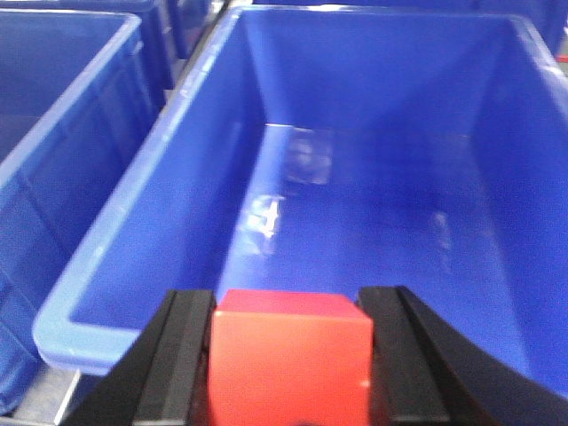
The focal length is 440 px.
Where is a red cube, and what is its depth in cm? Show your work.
Position in the image: (290, 355)
Edge pixels: (209, 358), (371, 358)
Size in pixels = 371 − 209 = 162 px
True size ≈ 3.3 cm
Distance = focal length × true size / size in pixels = 440 × 3.3 / 162 = 9.0 cm
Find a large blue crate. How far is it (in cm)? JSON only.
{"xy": [314, 163], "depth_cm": 58.6}
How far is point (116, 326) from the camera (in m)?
0.28
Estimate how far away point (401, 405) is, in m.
0.07
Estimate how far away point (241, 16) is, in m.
0.53
